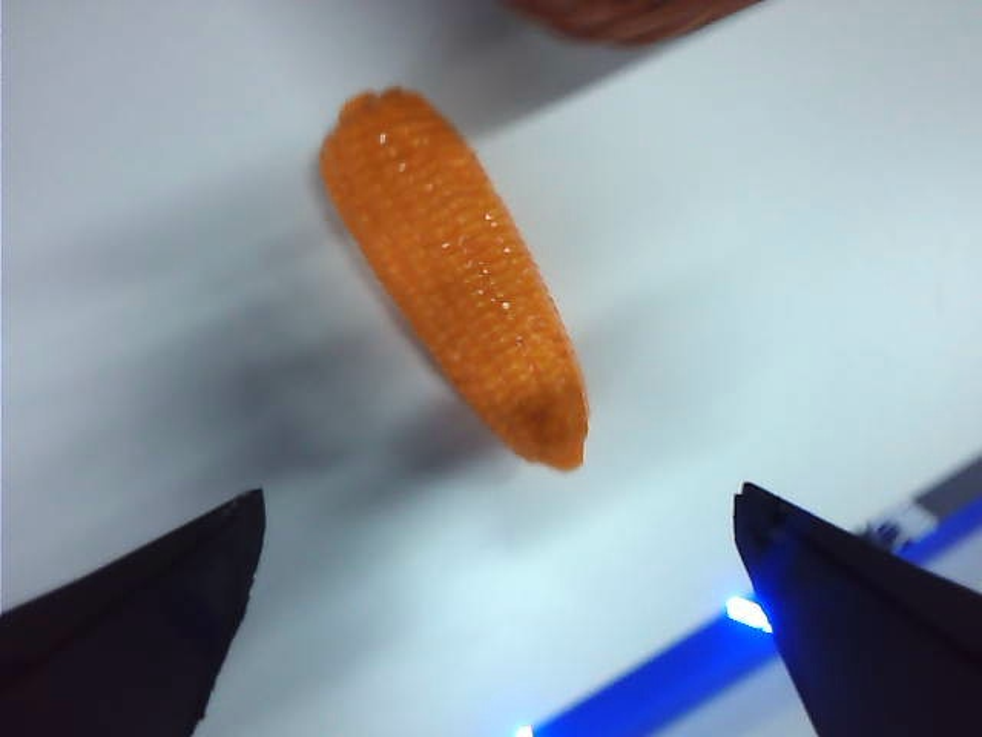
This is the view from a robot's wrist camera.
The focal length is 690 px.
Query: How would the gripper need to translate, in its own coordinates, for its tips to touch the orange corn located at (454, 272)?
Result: Left: 0.6 inches, up: 1.0 inches, forward: 3.8 inches.
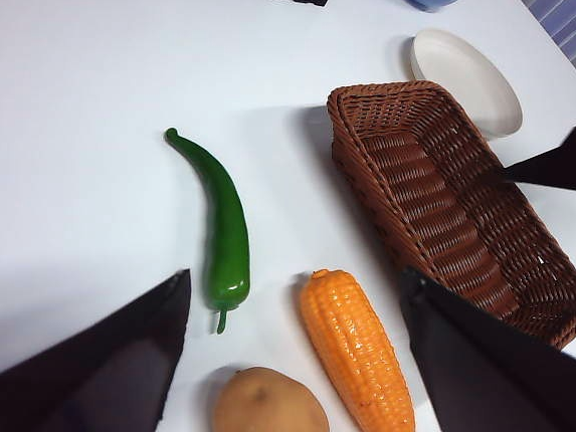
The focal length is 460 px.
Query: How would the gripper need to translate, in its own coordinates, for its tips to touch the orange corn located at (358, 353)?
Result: Right: 1.7 inches, down: 5.7 inches, forward: 5.7 inches.
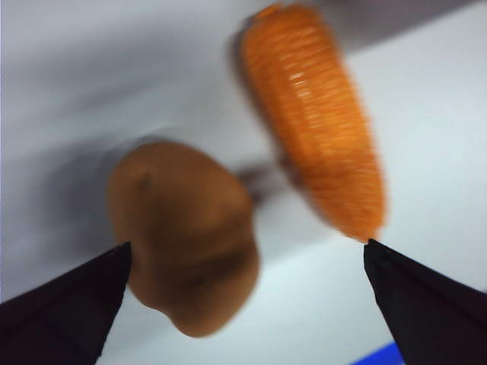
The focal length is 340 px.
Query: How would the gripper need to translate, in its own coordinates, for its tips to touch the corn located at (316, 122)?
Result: Right: 1.3 inches, up: 1.5 inches, forward: 2.4 inches.
